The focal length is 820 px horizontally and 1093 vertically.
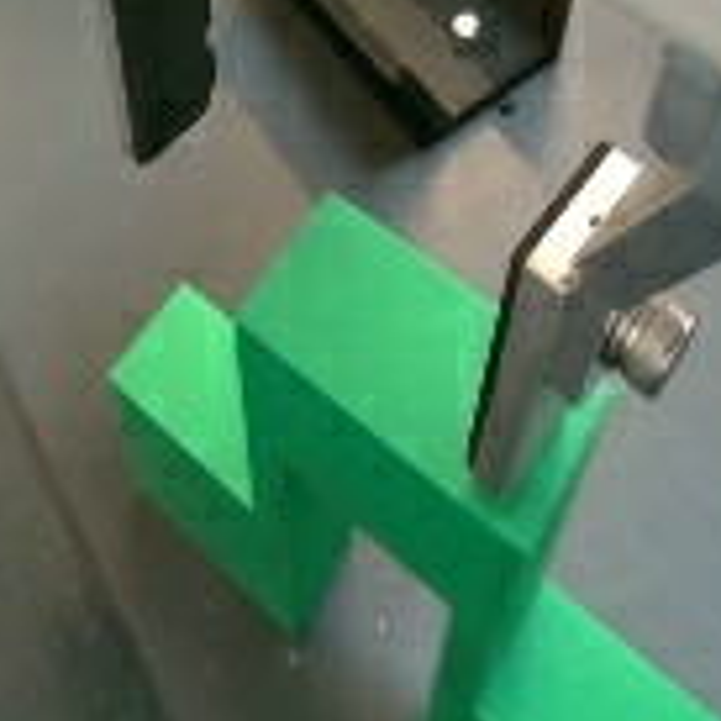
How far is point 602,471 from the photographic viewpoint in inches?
10.03

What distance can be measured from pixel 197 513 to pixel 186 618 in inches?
0.95

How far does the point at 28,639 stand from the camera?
0.193 meters

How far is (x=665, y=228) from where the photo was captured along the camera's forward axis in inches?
3.94

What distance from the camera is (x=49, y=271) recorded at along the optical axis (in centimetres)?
28.5

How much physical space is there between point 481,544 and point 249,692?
0.348 feet

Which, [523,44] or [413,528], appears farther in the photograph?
[523,44]

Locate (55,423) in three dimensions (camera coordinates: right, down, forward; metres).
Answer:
(-0.098, 0.015, 0.256)

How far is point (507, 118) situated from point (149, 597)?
191 mm

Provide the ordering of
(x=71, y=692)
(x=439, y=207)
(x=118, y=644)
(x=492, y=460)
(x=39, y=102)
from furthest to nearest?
(x=39, y=102) → (x=439, y=207) → (x=118, y=644) → (x=71, y=692) → (x=492, y=460)

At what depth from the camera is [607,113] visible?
32.7 centimetres

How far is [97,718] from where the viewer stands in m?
0.192

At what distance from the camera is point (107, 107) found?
323mm

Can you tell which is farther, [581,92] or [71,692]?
[581,92]

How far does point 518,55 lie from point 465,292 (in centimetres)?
19.7

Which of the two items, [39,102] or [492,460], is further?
[39,102]

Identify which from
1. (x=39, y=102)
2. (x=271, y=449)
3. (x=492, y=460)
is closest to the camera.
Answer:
(x=492, y=460)

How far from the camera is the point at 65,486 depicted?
24.6cm

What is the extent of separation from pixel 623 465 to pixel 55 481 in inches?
6.86

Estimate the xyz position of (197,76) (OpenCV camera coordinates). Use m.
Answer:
(-0.033, -0.043, 0.166)

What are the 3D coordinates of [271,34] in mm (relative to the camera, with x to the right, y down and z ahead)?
(-38, -101, 345)

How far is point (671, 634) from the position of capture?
0.760 ft
